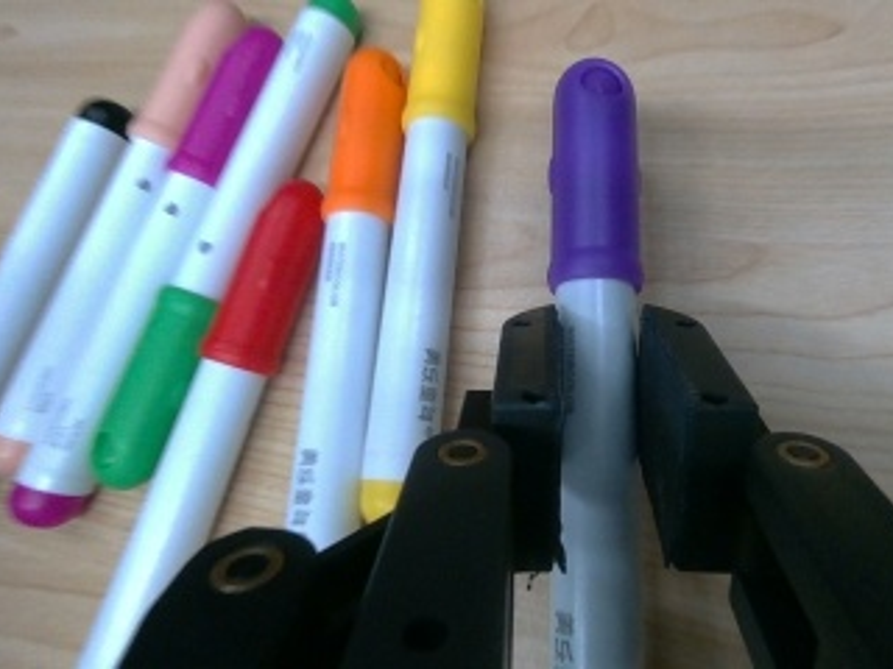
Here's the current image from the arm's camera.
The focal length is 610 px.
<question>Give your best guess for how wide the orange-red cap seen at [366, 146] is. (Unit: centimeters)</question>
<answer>1.6 cm</answer>
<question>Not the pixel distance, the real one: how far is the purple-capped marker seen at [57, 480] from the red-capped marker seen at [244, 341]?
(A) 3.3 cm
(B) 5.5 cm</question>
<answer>B</answer>
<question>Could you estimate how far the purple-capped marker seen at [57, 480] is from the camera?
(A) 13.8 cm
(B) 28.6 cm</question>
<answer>A</answer>
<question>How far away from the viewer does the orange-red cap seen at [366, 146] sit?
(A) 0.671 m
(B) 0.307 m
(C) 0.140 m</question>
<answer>C</answer>
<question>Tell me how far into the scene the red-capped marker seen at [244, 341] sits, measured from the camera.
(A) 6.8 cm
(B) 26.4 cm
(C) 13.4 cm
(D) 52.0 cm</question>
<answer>C</answer>
